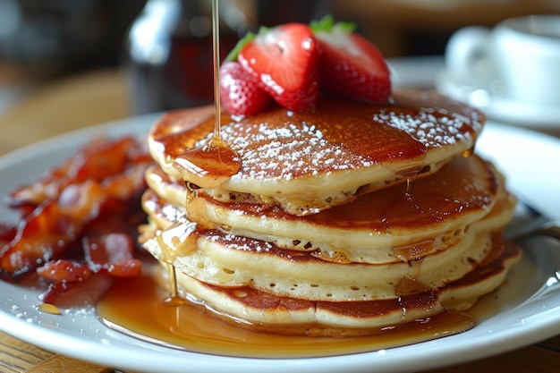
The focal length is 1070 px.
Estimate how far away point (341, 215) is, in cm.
34.6
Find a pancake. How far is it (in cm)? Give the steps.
Pixel: (328, 214)
Edges: (146, 211), (511, 216)
Apparent size = sqrt((511 - 146)**2 + (216 - 211)**2) = 365 px
True size ~ 11.9 cm
Depth = focal length * true size / apparent size = 1070 * 11.9 / 365 = 34.9 cm
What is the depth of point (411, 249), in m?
0.346
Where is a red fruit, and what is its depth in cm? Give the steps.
Pixel: (284, 64)
Edges: (262, 29), (311, 108)
Apparent size = sqrt((311 - 262)**2 + (108 - 29)**2) = 93 px
True size ~ 3.3 cm
Depth = focal length * true size / apparent size = 1070 * 3.3 / 93 = 38.0 cm
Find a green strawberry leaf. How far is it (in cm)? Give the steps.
Pixel: (331, 25)
Edges: (309, 24), (355, 26)
Apparent size = sqrt((355 - 309)**2 + (26 - 24)**2) = 46 px
True size ~ 1.7 cm
Depth = focal length * true size / apparent size = 1070 * 1.7 / 46 = 39.5 cm
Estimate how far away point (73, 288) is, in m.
0.378
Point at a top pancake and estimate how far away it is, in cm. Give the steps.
Pixel: (318, 149)
Edges: (156, 160), (476, 136)
Apparent size = sqrt((476 - 156)**2 + (160 - 136)**2) = 321 px
True size ~ 10.5 cm
Depth = focal length * true size / apparent size = 1070 * 10.5 / 321 = 35.0 cm
